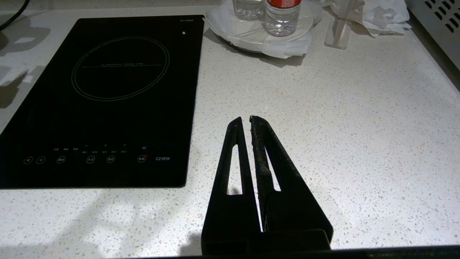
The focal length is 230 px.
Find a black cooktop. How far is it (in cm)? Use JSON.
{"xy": [96, 133], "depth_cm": 36.0}
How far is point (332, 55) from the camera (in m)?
0.457
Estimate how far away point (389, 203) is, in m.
0.294
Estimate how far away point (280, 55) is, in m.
0.417
